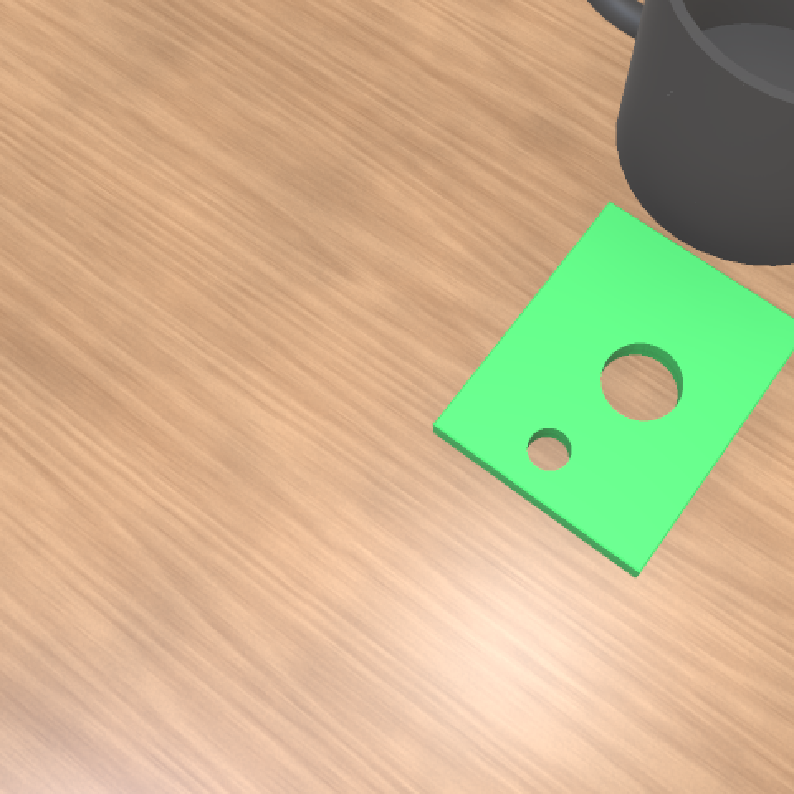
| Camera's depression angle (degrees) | 71 |
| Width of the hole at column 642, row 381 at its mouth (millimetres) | 23 |
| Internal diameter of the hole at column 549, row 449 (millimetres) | 12 |
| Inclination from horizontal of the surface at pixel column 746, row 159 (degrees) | 90 |
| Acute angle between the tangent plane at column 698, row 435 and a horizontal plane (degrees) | 0 |
